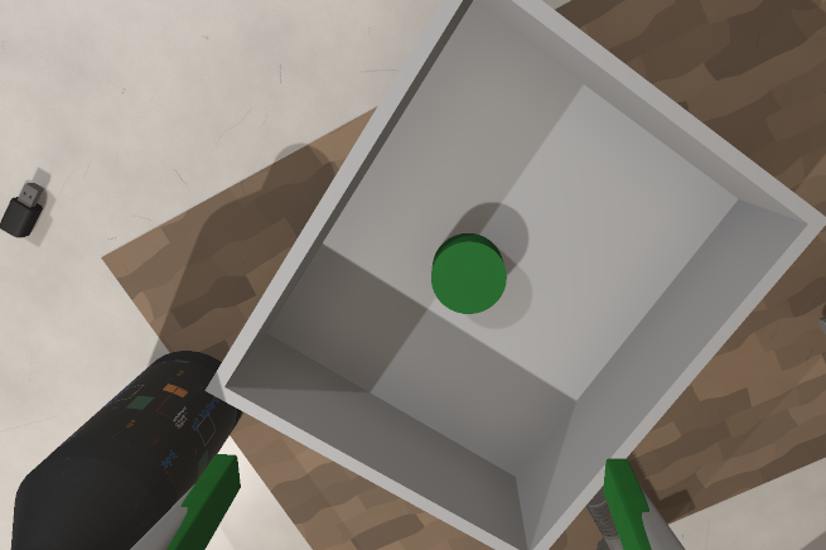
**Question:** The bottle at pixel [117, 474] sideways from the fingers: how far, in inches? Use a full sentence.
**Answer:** The TCP must translate sideways to align with the bottle at pixel [117, 474], by 5.9 in to the left.

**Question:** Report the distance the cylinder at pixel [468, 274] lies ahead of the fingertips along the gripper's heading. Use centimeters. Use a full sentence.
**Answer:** Looking down the gripper's axis, the fingertips are behind the cylinder at pixel [468, 274] by 20.8 cm.

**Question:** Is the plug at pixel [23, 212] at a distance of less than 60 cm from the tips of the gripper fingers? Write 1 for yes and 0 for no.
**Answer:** 1

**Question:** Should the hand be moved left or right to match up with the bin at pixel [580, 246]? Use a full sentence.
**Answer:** With respect to the fingers, the bin at pixel [580, 246] is located on the right.

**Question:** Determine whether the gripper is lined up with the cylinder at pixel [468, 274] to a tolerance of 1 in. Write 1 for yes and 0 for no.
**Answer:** 1

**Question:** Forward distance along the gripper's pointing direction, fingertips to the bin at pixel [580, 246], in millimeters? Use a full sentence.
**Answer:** In the pointing direction, the distance still to close between the jaws and the bin at pixel [580, 246] is 232 mm.

